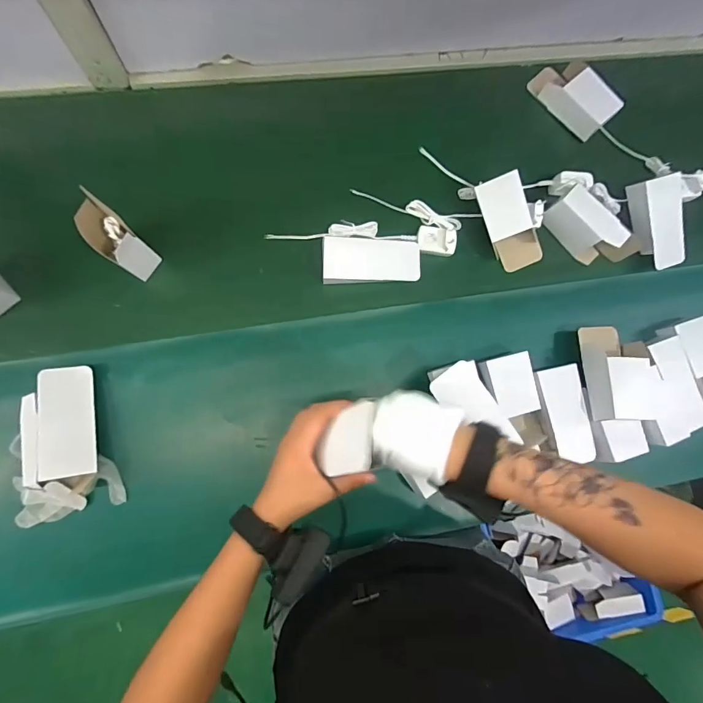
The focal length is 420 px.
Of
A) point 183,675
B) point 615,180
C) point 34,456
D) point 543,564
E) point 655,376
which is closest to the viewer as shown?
point 183,675

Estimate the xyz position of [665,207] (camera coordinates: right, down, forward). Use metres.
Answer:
(0.502, -0.229, 0.666)

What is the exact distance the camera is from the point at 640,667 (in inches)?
37.80

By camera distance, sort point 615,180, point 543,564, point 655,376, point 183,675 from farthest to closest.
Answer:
point 543,564 > point 615,180 > point 655,376 > point 183,675

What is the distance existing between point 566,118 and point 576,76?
0.062 meters

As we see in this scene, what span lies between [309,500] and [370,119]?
0.691m

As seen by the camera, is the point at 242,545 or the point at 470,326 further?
the point at 470,326

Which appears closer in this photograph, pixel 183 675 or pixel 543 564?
pixel 183 675

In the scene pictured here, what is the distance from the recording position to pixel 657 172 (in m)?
0.716

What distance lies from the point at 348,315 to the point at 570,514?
390mm

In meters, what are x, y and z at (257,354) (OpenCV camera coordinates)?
(-0.135, 0.005, 0.601)

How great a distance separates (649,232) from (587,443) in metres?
0.359

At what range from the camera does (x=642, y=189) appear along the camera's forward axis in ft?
2.187

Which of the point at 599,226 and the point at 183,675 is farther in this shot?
the point at 599,226

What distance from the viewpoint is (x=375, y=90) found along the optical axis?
74.9 centimetres

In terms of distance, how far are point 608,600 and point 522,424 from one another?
71.8cm

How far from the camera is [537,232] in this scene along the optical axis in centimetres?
67.1

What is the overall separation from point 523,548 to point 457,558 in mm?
756

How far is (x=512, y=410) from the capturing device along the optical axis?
0.609 meters

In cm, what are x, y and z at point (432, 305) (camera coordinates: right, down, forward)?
(12.7, -7.3, 65.4)

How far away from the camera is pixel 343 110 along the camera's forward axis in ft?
2.529

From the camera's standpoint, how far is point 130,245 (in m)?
0.537

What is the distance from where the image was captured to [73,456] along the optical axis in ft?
1.770
